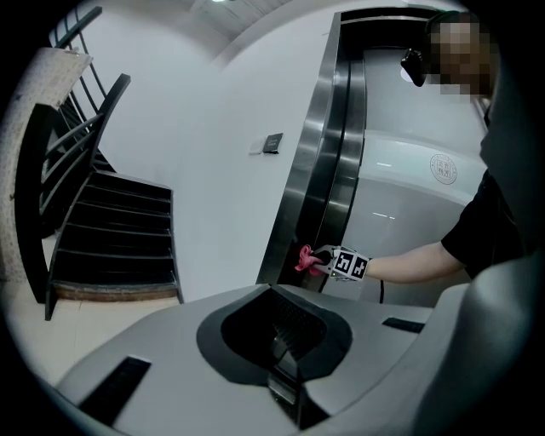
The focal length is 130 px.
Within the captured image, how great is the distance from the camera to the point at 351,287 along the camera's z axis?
40.3 centimetres

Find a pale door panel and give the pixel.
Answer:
(400, 213)

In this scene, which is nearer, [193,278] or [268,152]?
[268,152]

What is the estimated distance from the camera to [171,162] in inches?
50.72

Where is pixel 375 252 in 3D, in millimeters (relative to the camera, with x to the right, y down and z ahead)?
(373, 143, 385)

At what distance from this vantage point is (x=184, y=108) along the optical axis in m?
1.29

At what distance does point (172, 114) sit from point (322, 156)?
2.29 m

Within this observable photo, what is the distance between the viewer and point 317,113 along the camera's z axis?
380 millimetres

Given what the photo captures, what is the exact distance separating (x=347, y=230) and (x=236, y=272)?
0.51 meters

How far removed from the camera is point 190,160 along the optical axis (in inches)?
43.33

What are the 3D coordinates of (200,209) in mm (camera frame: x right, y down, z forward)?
(-512, -29, 853)

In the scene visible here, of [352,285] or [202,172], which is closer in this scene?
[352,285]

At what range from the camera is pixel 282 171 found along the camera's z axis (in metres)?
0.48

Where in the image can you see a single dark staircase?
[111, 229]

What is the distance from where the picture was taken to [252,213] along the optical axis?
0.54 metres

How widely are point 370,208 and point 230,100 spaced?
1.35 metres

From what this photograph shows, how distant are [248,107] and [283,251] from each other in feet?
3.09

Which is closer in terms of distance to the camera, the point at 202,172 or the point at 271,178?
the point at 271,178

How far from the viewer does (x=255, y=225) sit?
1.686 ft
